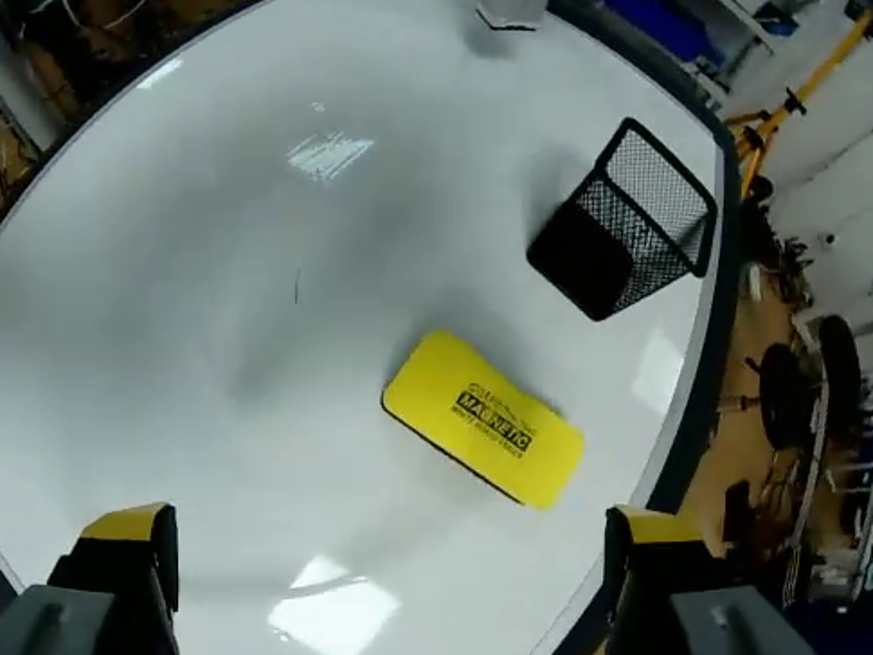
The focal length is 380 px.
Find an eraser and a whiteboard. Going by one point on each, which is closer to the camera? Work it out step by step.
Eraser: pixel (485, 418), depth ≈ 18.4 cm
Whiteboard: pixel (168, 269), depth ≈ 21.4 cm
Compare the depths: 18.4 < 21.4
Answer: eraser
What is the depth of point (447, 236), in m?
0.235
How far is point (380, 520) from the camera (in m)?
0.194
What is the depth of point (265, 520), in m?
0.187
